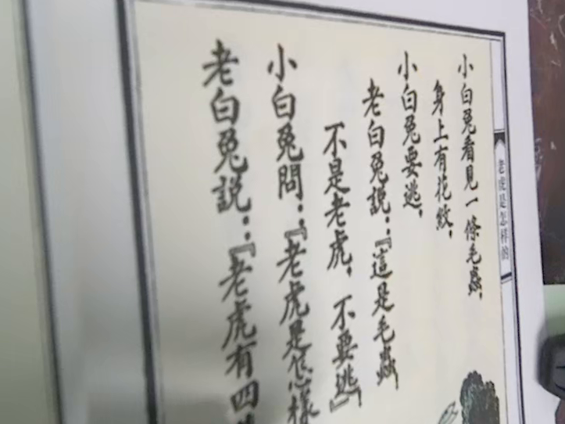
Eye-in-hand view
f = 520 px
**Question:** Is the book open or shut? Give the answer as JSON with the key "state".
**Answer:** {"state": "open"}

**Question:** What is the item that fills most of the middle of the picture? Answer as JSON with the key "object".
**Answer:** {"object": "a page printed with vertical Chinese text"}

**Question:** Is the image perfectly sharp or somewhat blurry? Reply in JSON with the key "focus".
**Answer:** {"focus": "somewhat blurry"}

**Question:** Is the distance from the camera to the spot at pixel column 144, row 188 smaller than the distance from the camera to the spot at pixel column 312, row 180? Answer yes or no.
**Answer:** yes

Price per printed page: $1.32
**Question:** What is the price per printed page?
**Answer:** The price per printed page is $1.32.

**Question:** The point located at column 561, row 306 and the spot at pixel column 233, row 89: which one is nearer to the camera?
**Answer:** the spot at pixel column 233, row 89

